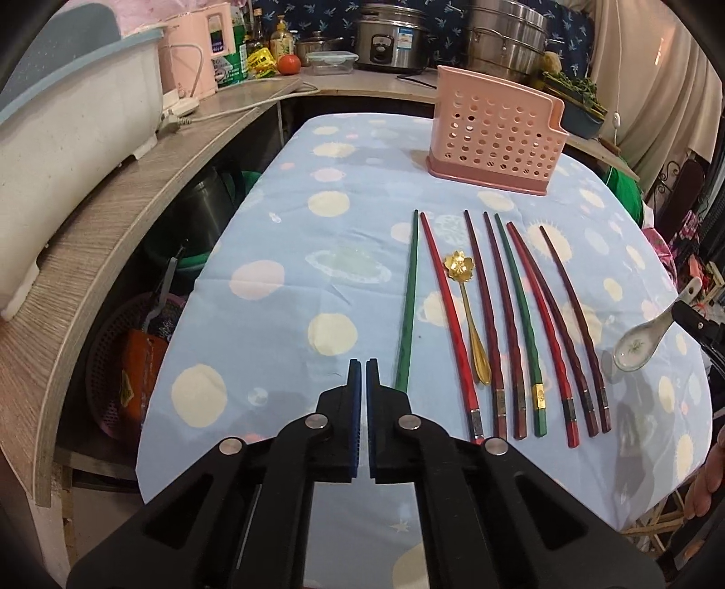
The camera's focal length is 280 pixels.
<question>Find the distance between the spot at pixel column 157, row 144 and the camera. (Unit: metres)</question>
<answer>It's roughly 0.280 m from the lens.</answer>
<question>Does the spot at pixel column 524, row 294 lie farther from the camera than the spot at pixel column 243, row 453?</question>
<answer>Yes</answer>
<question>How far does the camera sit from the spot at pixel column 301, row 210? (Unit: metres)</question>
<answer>The camera is 0.277 m from the spot at pixel column 301, row 210.</answer>
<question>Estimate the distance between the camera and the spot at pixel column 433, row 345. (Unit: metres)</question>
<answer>0.192 m or so.</answer>
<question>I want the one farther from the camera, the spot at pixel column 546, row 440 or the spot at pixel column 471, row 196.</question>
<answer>Probably the spot at pixel column 471, row 196.</answer>
